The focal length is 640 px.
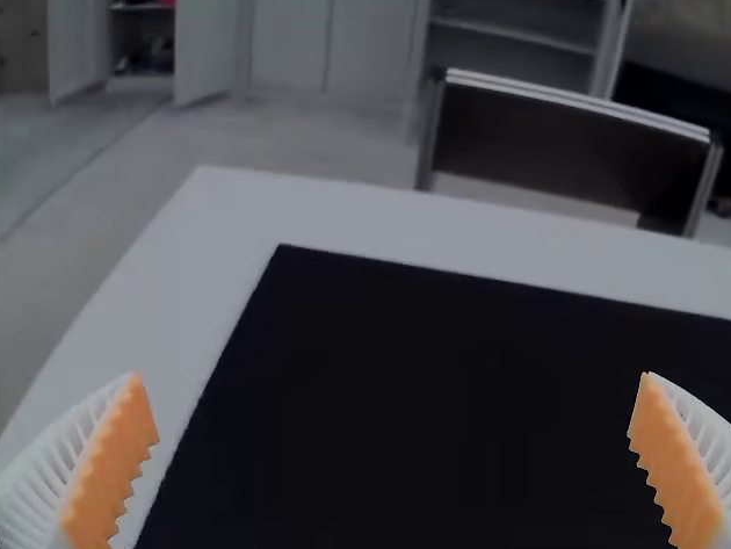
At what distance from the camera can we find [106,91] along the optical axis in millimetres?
3659

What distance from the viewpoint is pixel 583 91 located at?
3.47 m

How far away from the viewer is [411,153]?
3.08 metres

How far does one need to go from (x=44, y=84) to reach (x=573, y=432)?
155.75 inches

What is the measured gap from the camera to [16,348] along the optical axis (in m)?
1.66

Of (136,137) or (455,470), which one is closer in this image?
(455,470)

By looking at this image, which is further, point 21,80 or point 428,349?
point 21,80

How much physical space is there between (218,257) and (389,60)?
278.1 centimetres

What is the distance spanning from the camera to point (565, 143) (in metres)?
1.55

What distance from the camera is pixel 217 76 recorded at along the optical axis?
135.39 inches

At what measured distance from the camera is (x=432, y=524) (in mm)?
522

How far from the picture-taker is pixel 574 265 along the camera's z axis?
3.038ft

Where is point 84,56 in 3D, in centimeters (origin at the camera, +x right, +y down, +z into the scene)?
(-181.1, -138.9, 343.9)

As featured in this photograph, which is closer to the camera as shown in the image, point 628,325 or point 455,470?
point 455,470

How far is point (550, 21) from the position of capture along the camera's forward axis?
3304mm

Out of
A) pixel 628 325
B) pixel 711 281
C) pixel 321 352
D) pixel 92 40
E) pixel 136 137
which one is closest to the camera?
pixel 321 352

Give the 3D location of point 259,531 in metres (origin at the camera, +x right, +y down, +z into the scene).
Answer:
(-0.093, 0.217, 0.499)

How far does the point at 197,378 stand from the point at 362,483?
216 mm

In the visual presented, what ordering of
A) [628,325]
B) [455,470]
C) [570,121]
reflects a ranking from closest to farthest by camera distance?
1. [455,470]
2. [628,325]
3. [570,121]

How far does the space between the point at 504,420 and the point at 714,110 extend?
121.71 inches

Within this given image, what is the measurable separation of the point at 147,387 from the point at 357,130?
9.138ft

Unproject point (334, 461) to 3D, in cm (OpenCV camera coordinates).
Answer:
(-3.0, 17.3, 57.5)

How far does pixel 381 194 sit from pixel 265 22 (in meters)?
2.78
